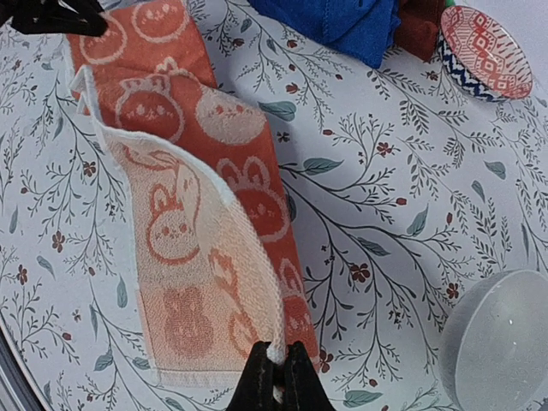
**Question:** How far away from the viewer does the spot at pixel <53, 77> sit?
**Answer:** 0.251 meters

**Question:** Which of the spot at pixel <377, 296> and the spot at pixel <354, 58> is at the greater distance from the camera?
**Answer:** The spot at pixel <354, 58>

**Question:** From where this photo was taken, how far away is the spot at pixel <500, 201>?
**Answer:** 0.228 meters

